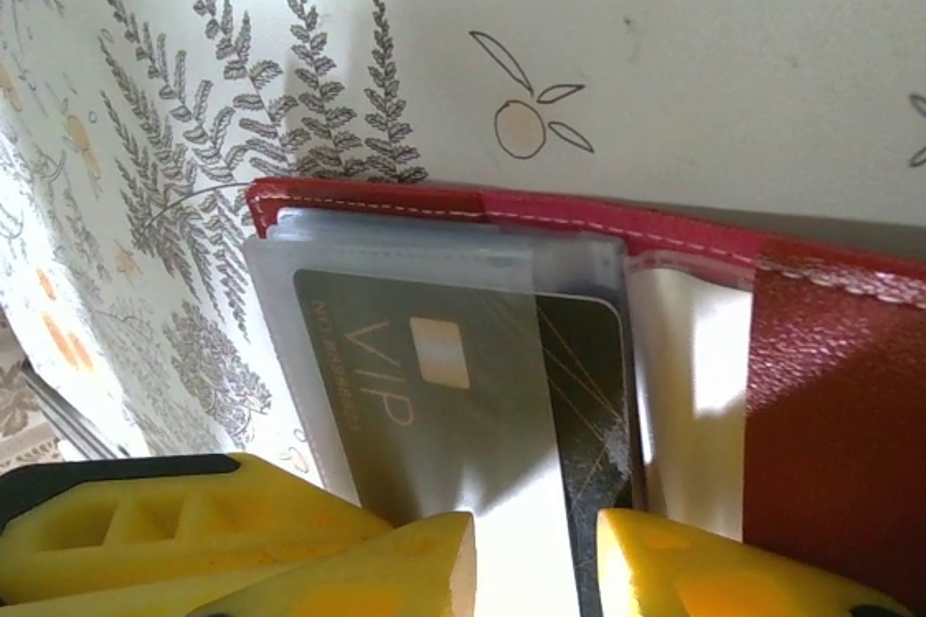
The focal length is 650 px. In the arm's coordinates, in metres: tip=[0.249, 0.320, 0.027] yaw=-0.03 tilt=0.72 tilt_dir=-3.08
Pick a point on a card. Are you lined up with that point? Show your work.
Card: pixel (429, 378)
Where the gripper would land if it went straight down: (555, 526)
Error right in the picture ≈ -0.021 m
Error up in the picture ≈ 0.020 m
Picture right, in the arm's axes = (cos(yaw), sin(yaw)) = (cos(-0.03), sin(-0.03)) = (1.000, -0.030)
Picture up, in the arm's axes = (-sin(yaw), cos(yaw)) = (0.030, 1.000)
Move = error right × picture right + error up × picture up = -0.021 × (1.000, -0.030) + 0.020 × (0.030, 1.000) = (-0.020, 0.021) m
Target = tip + move = (0.249, 0.320) + (-0.020, 0.021) = (0.229, 0.341) m
Length of the move = √((-0.020)² + 0.021²) = 0.029 m
Lined up (within 0.02 m)? 0.029 ≥ 0.02, so no
